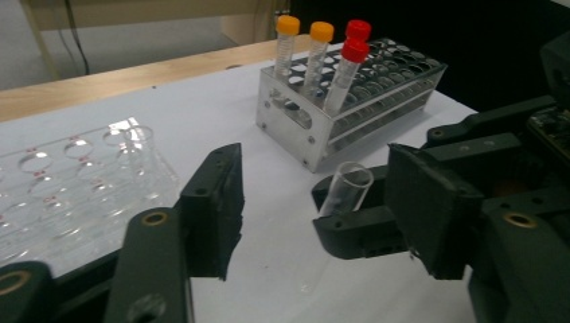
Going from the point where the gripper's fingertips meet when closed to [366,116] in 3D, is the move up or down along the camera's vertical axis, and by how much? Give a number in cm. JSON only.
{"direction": "up", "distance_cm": 5.1}

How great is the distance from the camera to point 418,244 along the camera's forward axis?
0.081 m

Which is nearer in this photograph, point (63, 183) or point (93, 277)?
point (93, 277)

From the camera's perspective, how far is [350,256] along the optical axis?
12.1 centimetres

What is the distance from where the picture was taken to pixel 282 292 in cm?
21.6

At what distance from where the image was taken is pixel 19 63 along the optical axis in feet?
5.220

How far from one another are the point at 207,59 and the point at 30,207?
0.398m

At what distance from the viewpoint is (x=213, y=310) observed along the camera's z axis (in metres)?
0.201

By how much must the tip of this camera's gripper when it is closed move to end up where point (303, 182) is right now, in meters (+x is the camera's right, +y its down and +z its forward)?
(0.009, 0.019, 0.189)

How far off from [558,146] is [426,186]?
3.08 inches

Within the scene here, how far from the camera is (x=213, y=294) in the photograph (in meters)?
0.208

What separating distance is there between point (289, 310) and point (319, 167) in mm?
152

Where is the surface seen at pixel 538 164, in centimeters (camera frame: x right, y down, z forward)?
(10.3, 0.1, 11.7)

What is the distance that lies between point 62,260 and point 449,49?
1.143 meters

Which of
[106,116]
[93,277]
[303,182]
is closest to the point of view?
[93,277]

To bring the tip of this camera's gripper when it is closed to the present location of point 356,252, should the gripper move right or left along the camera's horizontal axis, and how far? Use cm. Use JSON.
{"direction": "right", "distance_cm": 2.0}

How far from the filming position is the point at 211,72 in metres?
0.474

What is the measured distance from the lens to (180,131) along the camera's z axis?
12.96 inches

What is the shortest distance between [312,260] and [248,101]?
0.233 meters

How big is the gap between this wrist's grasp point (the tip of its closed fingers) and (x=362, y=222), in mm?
31

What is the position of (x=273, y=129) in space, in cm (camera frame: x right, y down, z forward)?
(-1.3, -3.6, 33.4)

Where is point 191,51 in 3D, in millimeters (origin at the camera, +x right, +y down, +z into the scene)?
(-633, -746, 1978)

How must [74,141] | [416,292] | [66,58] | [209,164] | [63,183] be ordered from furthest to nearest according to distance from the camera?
[66,58] > [416,292] > [74,141] > [63,183] > [209,164]

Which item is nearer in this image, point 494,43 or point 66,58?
point 494,43

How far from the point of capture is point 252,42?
6.165 ft

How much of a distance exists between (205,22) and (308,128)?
2.463 metres

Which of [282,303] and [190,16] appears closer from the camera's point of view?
[282,303]
